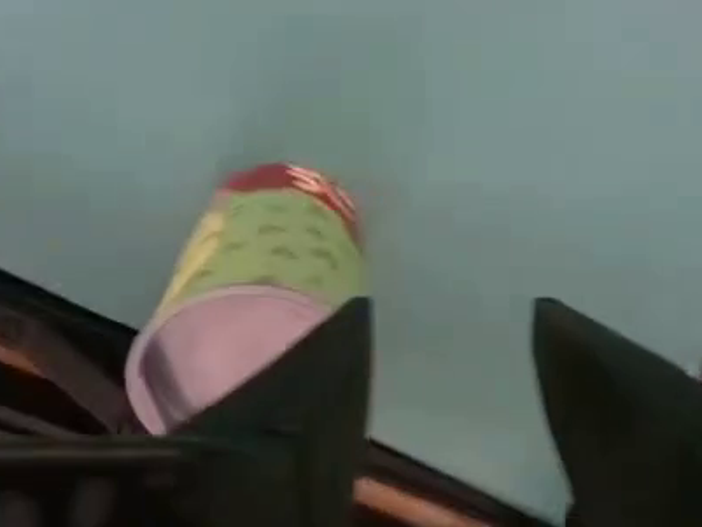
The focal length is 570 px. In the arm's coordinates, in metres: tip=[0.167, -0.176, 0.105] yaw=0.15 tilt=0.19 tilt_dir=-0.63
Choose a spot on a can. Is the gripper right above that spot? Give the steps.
Can: at (251, 296)
Where the gripper would land: (389, 134)
Offset right in the picture ≈ -0.043 m
Offset up in the picture ≈ -0.013 m
Picture right, in the arm's axes = (cos(yaw), sin(yaw)) = (cos(0.15), sin(0.15)) = (0.989, 0.149)
Picture up, in the arm's axes = (-sin(yaw), cos(yaw)) = (-0.149, 0.989)
Move = offset right × picture right + offset up × picture up = -0.043 × (0.989, 0.149) + (-0.013) × (-0.149, 0.989) = (-0.041, -0.019) m
Goal = tip + move = (0.167, -0.176) + (-0.041, -0.019) = (0.126, -0.195) m
Distance to move = √((-0.041)² + (-0.019)²) = 0.045 m
Lined up (within 0.02 m)? 0.045 ≥ 0.02, so no
